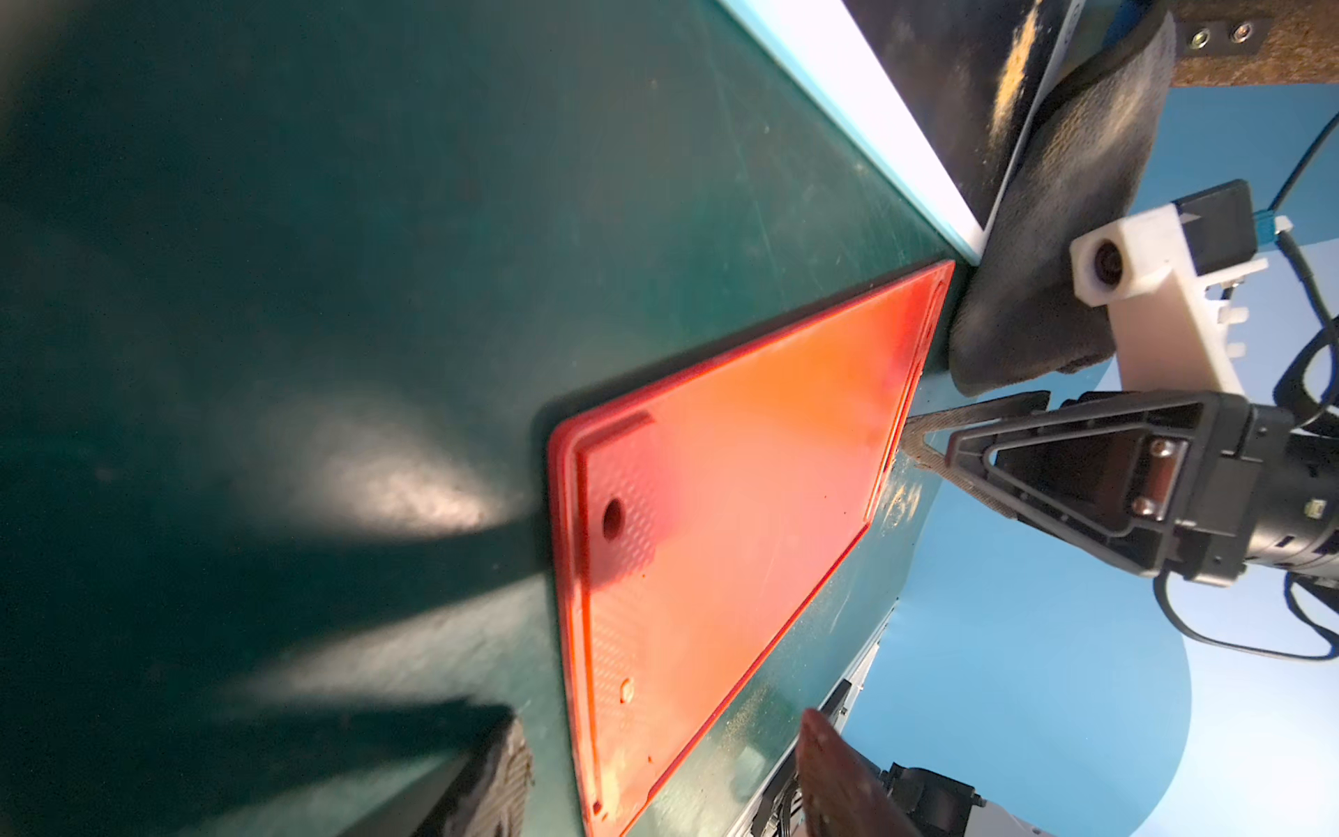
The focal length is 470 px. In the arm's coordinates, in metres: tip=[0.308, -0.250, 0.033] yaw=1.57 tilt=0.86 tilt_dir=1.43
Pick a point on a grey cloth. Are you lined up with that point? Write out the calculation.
Grey cloth: at (1025, 333)
Going straight down, the gripper lands at: (600, 653)
Error right in the picture ≈ 0.270 m
Error up in the picture ≈ 0.003 m
Picture right, in the arm's axes = (cos(yaw), sin(yaw)) = (cos(1.57), sin(1.57)) = (0.001, 1.000)
Picture up, in the arm's axes = (-sin(yaw), cos(yaw)) = (-1.000, 0.001)
Move = error right × picture right + error up × picture up = 0.270 × (0.001, 1.000) + 0.003 × (-1.000, 0.001) = (-0.003, 0.270) m
Goal = tip + move = (0.308, -0.250) + (-0.003, 0.270) = (0.305, 0.020) m
Length of the move = √((-0.003)² + 0.270²) = 0.270 m
Lined up (within 0.02 m)? 0.270 ≥ 0.02, so no
